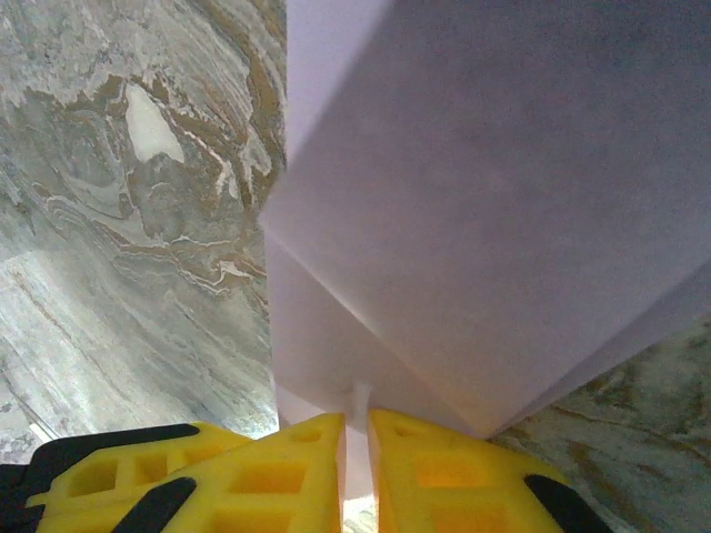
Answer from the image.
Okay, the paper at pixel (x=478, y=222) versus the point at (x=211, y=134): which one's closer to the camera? the paper at pixel (x=478, y=222)
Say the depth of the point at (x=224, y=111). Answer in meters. 0.081 m
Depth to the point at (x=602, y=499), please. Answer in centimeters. 6.6 cm
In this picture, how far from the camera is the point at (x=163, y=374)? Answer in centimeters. 16.5 cm
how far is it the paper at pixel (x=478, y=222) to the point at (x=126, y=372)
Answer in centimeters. 19.2 cm
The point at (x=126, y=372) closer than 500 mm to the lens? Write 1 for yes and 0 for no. 1
